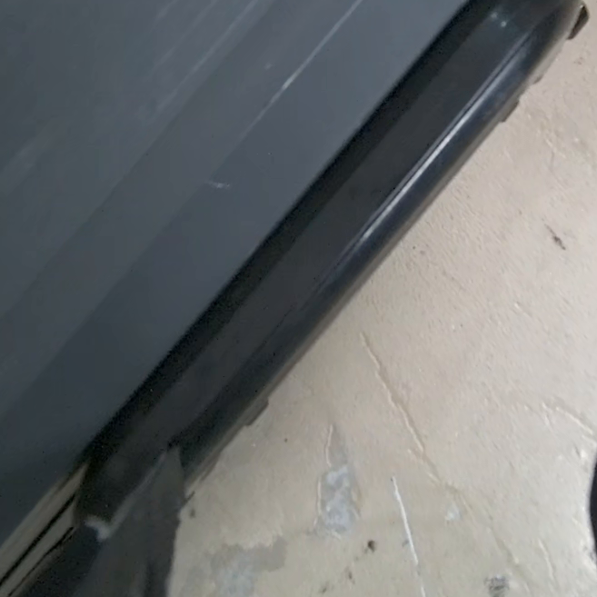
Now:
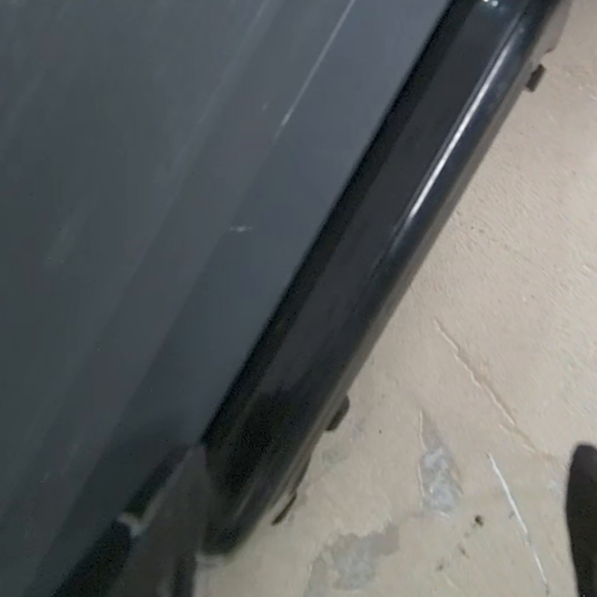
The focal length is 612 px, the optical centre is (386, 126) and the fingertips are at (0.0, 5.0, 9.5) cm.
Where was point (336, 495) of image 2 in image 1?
[228, 501]
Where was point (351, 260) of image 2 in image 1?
[320, 241]
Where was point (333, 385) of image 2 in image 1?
[279, 367]
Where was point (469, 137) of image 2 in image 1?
[459, 141]
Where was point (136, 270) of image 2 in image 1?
[94, 209]
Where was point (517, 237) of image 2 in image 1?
[456, 265]
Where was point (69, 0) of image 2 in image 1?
out of view
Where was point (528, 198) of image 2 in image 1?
[473, 228]
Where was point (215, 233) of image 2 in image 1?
[191, 186]
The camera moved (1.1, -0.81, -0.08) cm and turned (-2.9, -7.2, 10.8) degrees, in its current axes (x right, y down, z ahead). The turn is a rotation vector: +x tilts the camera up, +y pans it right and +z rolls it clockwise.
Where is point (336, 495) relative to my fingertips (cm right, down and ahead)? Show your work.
In image 1: (228, 501)
Lens distortion: small, but non-square pixels can throw off triangulation
Depth by eye ≈ 19.4 cm
Right of the camera ≈ -1.6 cm
Down from the camera ≈ 11.0 cm
From the fingertips = (right, down, depth) - fingertips = (-1.6, 11.0, 19.4) - (0.0, 5.0, 9.5) = (-1.6, 6.0, 9.9) cm
Between the fingers? no
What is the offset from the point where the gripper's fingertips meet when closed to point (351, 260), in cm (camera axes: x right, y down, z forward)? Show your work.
In image 1: (320, 241)
Lens distortion: small
With the camera's turn undone = (320, 241) rotated by (2.9, 7.2, -10.8) degrees = (416, 212)
Shift in x = 416 - 351 = 65 px
Pixels from centre = 416 - 386 = 30 px
Depth = (focal length · move right - pixels from centre · move ahead) / shift = (612 · 1.1 - 30 · (-0.08)) / 65 = (673.2 - (-2.4)) / 65 = 675.6 / 65 = 10.4 cm
Right of the camera ≈ -0.6 cm
Down from the camera ≈ 2.1 cm
From the fingertips = (right, down, depth) - fingertips = (-0.6, 2.1, 10.4) - (0.0, 5.0, 9.5) = (-0.6, -2.9, 0.9) cm
Between the fingers? no
